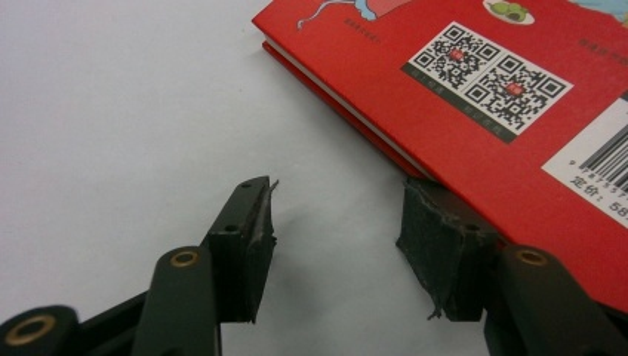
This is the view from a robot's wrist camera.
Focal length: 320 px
Query: Which of the point at 283,134 and the point at 584,140 is at the greater distance from the camera?
Result: the point at 283,134
Query: camera-to-point at 224,30 minus camera-to-point at 329,15 in mm?
Result: around 48mm
Query: Distance from the point at 224,30 to the point at 366,132 in mm?
Result: around 99mm
Query: Compute the depth of the point at 22,249 in camera coordinates. (Unit: mm)
Result: around 123mm
Query: In this photo, does the point at 366,132 lie less than 80mm from the point the shot was taken from?
Result: no
Query: what depth is the point at 91,279 at
(Unit: mm)
Result: around 116mm
